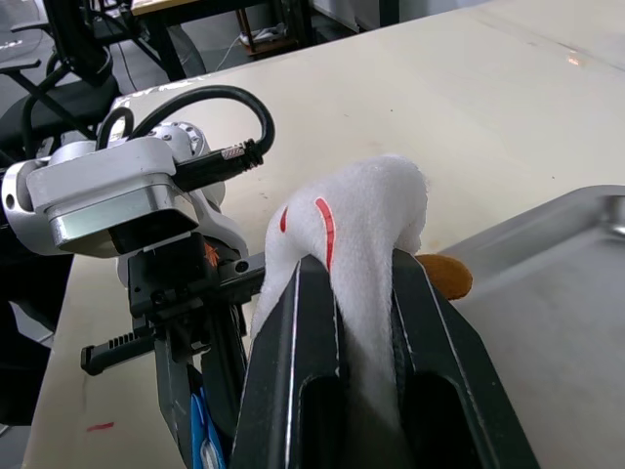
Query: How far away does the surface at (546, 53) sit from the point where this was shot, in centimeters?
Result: 49.3 centimeters
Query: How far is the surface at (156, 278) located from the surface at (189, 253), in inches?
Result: 0.7 inches
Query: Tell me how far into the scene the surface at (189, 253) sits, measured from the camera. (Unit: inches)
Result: 6.5 inches
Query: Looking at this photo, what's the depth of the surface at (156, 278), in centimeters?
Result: 15.9 centimeters
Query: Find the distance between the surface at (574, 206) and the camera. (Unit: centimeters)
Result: 26.5 centimeters
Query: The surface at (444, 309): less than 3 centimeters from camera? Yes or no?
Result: no
